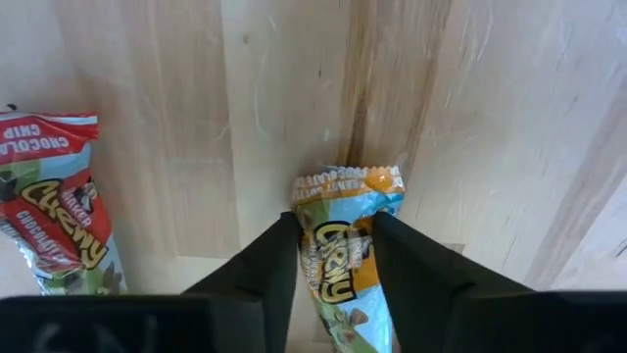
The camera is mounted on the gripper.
(1) To tow the orange-and-blue Chewy bar at (344, 253) farther from the red Chewy bar at (60, 200), which way should the robot drag it, right or left?
Solution: right
(2) A list of the two items meant to run from right to left was accidentally written left to right. Which item heads that mistaken list, the red Chewy bar at (60, 200) or the orange-and-blue Chewy bar at (344, 253)?
Solution: the red Chewy bar
(3) In image coordinates where y increases downward, which object has the smaller y value: the red Chewy bar at (60, 200) or the orange-and-blue Chewy bar at (344, 253)?
Solution: the red Chewy bar
